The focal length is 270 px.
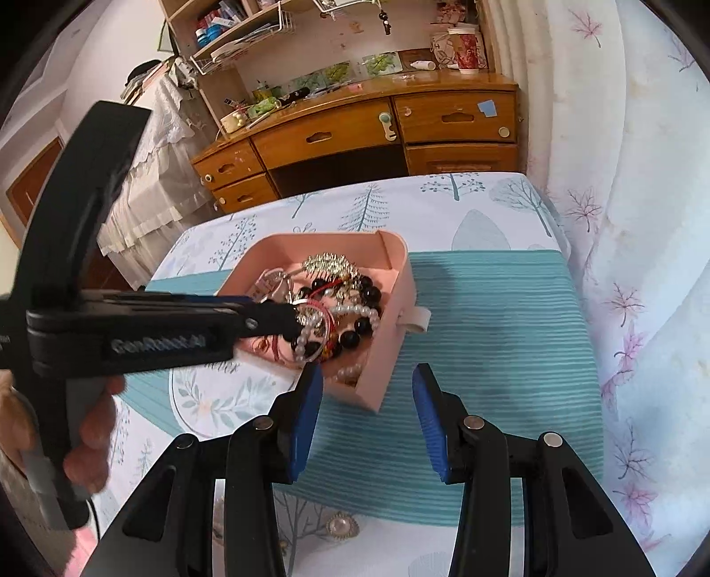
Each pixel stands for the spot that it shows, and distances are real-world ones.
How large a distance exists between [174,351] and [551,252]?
0.293 metres

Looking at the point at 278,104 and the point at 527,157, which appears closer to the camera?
the point at 527,157

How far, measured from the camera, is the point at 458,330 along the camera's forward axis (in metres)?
0.204

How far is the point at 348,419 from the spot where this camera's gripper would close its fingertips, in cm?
7.5

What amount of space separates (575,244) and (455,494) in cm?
49.2

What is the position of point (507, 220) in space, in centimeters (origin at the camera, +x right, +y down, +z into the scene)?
(15.4, -9.3, 26.0)

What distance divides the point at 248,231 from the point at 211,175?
2.610 ft

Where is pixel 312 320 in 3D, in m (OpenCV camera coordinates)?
(-0.043, 0.012, 0.219)

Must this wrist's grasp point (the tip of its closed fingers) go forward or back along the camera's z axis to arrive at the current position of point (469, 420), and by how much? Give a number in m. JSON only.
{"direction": "back", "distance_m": 0.053}

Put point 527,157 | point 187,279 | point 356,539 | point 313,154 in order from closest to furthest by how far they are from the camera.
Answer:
point 356,539 → point 187,279 → point 527,157 → point 313,154

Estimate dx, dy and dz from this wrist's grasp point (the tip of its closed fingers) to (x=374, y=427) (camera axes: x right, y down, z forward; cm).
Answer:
(0.4, 4.8, 4.9)

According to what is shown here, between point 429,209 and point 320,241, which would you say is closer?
point 320,241

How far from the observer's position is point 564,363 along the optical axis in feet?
0.529

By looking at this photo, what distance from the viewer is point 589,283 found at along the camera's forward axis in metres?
0.318

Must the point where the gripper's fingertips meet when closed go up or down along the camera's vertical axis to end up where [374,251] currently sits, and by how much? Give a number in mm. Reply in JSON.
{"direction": "up", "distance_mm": 85}

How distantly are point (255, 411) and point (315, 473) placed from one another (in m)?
0.078

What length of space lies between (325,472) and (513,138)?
0.852 meters

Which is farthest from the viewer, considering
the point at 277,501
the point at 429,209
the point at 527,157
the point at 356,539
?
the point at 527,157

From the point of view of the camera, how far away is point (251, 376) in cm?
23.0

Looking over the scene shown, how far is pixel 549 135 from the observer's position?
1.314 ft

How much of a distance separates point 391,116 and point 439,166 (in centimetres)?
21.0

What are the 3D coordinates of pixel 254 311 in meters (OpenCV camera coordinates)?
(-0.059, 0.003, 0.136)

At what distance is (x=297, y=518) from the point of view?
0.147 metres

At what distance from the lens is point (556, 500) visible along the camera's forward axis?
0.137 feet

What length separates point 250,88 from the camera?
0.982 metres

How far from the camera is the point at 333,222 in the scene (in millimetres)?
337

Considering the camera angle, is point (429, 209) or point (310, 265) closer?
point (310, 265)
